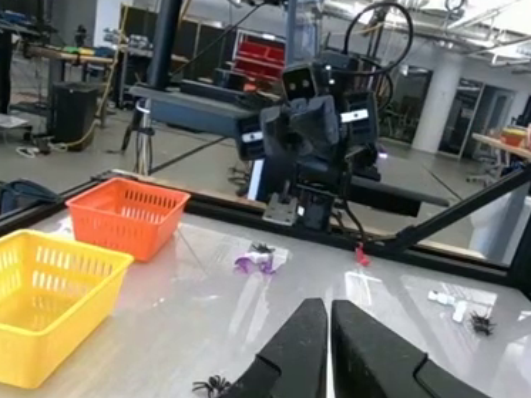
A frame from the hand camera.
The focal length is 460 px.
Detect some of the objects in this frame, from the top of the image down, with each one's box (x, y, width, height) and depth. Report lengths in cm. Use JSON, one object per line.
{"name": "orange plastic basket", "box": [67, 178, 124, 84], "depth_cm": 52.7}
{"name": "black toy spider", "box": [470, 313, 25, 24], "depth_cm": 58.1}

